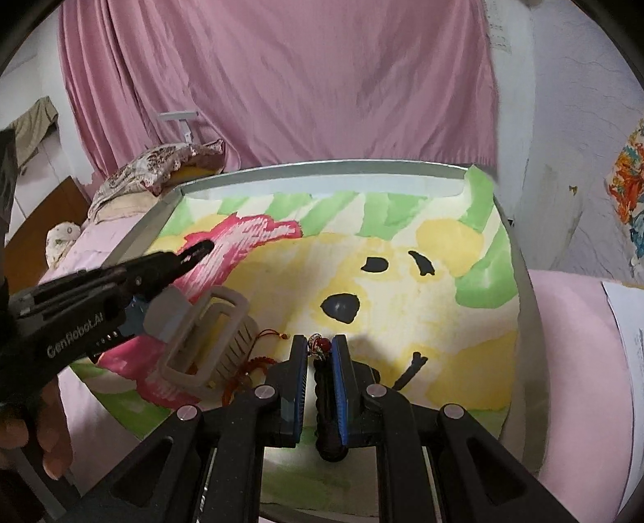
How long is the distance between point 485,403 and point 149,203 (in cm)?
111.7

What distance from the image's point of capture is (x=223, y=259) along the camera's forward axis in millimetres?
204

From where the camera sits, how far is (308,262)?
0.594ft

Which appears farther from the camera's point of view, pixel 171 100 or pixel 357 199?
pixel 171 100

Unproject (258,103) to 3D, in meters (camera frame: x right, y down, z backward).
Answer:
(-0.279, -0.710, -0.944)

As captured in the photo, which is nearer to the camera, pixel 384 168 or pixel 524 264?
pixel 524 264

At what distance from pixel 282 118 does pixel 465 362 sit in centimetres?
114.1

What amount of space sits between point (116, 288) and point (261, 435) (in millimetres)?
90

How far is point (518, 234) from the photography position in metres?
0.984

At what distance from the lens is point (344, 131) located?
984 mm

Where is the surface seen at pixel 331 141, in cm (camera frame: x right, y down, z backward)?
(4.4, -53.1, -102.8)

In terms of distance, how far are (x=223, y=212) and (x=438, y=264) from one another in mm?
229

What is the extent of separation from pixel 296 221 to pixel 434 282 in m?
0.130

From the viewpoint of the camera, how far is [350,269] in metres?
0.169

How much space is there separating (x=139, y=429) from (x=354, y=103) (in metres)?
1.108

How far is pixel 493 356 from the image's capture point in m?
0.100

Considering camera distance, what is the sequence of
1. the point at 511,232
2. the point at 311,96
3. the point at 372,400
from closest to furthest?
the point at 372,400
the point at 511,232
the point at 311,96

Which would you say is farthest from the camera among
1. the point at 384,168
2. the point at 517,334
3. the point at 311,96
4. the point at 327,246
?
the point at 311,96

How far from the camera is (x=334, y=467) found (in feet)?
0.272

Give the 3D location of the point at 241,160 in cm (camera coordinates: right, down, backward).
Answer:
(-38.3, -49.0, -110.6)

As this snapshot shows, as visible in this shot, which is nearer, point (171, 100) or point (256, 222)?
point (256, 222)

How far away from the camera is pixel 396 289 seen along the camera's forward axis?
0.151 meters

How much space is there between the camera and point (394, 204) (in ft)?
0.706
